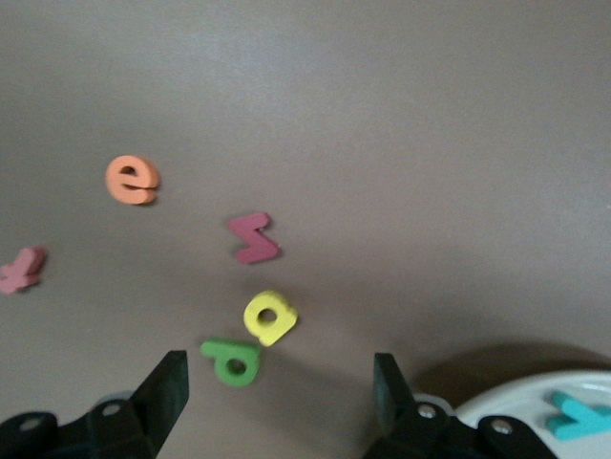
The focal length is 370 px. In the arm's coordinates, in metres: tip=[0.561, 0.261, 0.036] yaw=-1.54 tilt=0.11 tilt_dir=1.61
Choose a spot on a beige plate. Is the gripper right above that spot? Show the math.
Beige plate: pixel (516, 403)
Where the gripper would land: (296, 328)
Offset right in the image ≈ 0.118 m
Offset up in the image ≈ -0.036 m
Image right, in the arm's axes = (cos(yaw), sin(yaw)) = (cos(-1.54), sin(-1.54)) = (0.031, -1.000)
Image up, in the arm's axes = (-sin(yaw), cos(yaw)) = (1.000, 0.031)
Move = offset right × image right + offset up × image up = 0.118 × (0.031, -1.000) + (-0.036) × (1.000, 0.031) = (-0.032, -0.119) m
Goal = tip + move = (0.561, 0.261) + (-0.032, -0.119) = (0.529, 0.142) m
Distance to move = √((-0.032)² + (-0.119)²) = 0.123 m
Lined up (within 0.02 m)? 0.123 ≥ 0.02, so no
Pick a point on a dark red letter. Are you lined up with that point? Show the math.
Dark red letter: pixel (253, 238)
Where the gripper would land: (296, 328)
Offset right in the image ≈ -0.021 m
Offset up in the image ≈ 0.052 m
Image right, in the arm's axes = (cos(yaw), sin(yaw)) = (cos(-1.54), sin(-1.54)) = (0.031, -1.000)
Image up, in the arm's axes = (-sin(yaw), cos(yaw)) = (1.000, 0.031)
Move = offset right × image right + offset up × image up = -0.021 × (0.031, -1.000) + 0.052 × (1.000, 0.031) = (0.051, 0.023) m
Goal = tip + move = (0.561, 0.261) + (0.051, 0.023) = (0.612, 0.284) m
Distance to move = √(0.051² + 0.023²) = 0.056 m
Lined up (within 0.02 m)? 0.056 ≥ 0.02, so no
